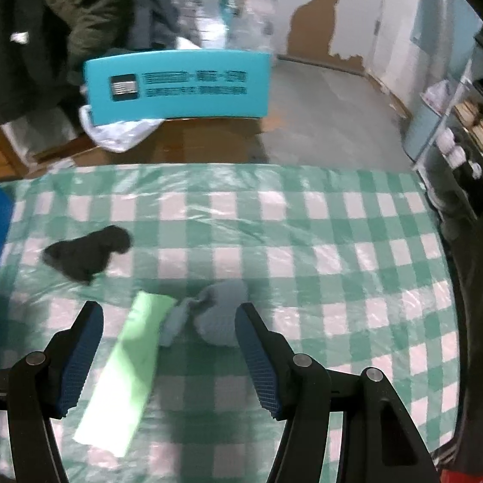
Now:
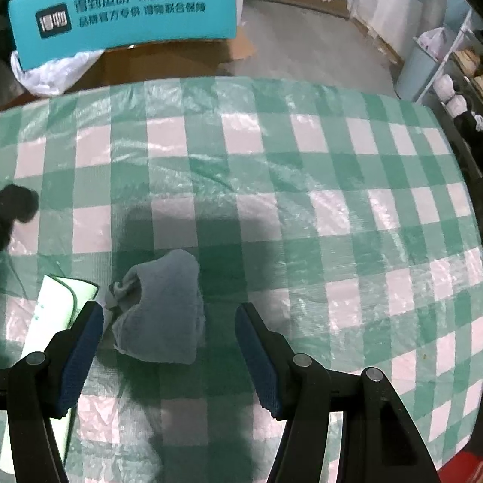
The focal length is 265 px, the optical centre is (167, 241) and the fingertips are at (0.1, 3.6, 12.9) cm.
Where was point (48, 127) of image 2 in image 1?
[138, 187]
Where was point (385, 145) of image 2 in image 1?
[372, 210]
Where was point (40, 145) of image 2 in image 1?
[131, 199]
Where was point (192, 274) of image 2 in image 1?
[243, 292]
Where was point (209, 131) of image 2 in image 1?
[251, 203]
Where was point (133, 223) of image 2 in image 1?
[201, 262]
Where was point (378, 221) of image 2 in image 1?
[361, 265]
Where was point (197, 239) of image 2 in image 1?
[242, 273]
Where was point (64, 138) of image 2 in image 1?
[151, 197]
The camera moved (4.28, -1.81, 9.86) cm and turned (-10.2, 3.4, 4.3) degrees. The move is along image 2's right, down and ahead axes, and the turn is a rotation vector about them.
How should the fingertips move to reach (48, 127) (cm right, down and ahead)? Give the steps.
In image 1: (138, 187)
Lens distortion: too large to triangulate
Depth ~ 19.9 cm
Right of the camera ~ -10.4 cm
Down from the camera ~ -10.0 cm
From the fingertips = (right, down, depth) - fingertips = (-10.4, -10.0, 19.9) - (0.1, 3.6, 12.9) = (-10.5, -13.6, 7.0) cm
Would closing now pinch that exact spot? no
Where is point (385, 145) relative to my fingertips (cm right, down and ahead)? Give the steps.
In image 1: (372, 210)
Lens distortion: too large to triangulate
Depth ~ 17.2 cm
Right of the camera ~ 20.3 cm
Down from the camera ~ -9.0 cm
From the fingertips = (right, down, depth) - fingertips = (20.3, -9.0, 17.2) - (0.1, 3.6, 12.9) = (20.2, -12.6, 4.3) cm
Would closing now pinch that exact spot? no
